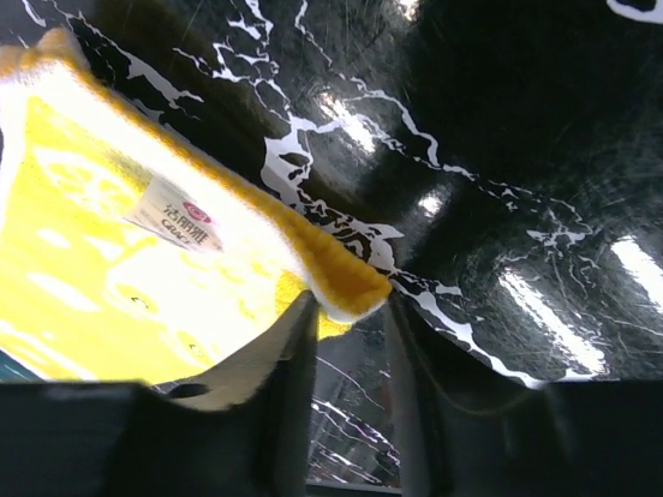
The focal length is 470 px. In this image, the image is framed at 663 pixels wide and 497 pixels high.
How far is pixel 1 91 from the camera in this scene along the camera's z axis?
12.8cm

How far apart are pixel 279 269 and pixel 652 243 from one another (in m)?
0.099

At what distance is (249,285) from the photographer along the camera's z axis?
0.543ft

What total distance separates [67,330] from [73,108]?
0.243 metres

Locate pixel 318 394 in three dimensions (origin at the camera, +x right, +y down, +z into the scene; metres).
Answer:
(-0.006, 0.073, 0.239)

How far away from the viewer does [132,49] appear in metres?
0.115

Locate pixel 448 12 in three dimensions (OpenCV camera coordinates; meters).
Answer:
(0.020, -0.040, 0.078)

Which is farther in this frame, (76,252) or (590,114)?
(76,252)

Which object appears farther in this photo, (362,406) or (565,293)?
(362,406)

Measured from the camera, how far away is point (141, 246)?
178mm

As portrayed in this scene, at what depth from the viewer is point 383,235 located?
128mm

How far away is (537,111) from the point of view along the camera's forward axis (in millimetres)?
84

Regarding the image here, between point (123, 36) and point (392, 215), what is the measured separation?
0.257 feet

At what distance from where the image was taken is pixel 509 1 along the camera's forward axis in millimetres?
73

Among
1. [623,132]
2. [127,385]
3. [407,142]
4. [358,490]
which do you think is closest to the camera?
[127,385]

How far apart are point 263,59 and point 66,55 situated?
0.051 m

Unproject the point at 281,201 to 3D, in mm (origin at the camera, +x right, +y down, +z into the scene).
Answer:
(-14, -14, 135)

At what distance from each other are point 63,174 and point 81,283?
0.316 feet

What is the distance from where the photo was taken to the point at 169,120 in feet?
0.425

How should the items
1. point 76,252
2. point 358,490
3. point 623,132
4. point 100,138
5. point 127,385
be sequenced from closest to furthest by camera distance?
point 127,385
point 623,132
point 100,138
point 76,252
point 358,490

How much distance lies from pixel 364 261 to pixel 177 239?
6.5 cm

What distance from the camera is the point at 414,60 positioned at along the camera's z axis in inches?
3.43

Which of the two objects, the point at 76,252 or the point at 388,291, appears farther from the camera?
the point at 76,252
